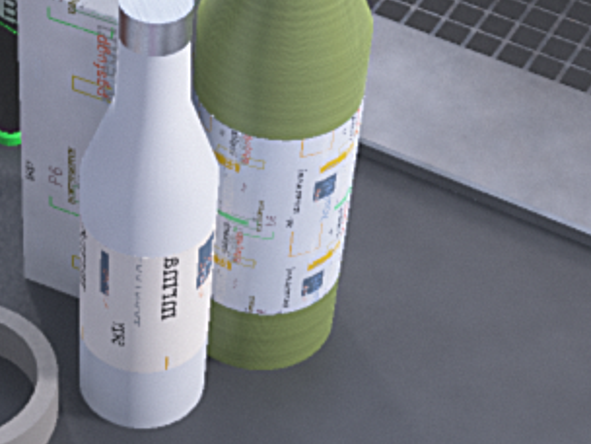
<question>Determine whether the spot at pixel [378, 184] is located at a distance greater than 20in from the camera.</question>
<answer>yes</answer>
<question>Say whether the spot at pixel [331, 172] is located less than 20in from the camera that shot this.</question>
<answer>no</answer>
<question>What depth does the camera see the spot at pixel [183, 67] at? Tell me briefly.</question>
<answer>Seen from the camera, the spot at pixel [183, 67] lies at a depth of 31.0in.</answer>
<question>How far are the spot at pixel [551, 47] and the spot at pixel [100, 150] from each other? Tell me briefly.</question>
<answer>The spot at pixel [551, 47] and the spot at pixel [100, 150] sit about 15.1in from each other.</answer>
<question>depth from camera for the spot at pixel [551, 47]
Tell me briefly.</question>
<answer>Looking through the camera, the spot at pixel [551, 47] is about 44.1in away.</answer>
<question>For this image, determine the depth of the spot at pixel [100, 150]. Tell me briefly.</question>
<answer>The spot at pixel [100, 150] has a depth from the camera of 32.2in.</answer>
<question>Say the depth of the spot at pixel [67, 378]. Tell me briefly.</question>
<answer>Seen from the camera, the spot at pixel [67, 378] lies at a depth of 36.7in.</answer>
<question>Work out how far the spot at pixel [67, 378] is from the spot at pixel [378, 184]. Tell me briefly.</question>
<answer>The Euclidean distance from the spot at pixel [67, 378] to the spot at pixel [378, 184] measures 8.4in.</answer>
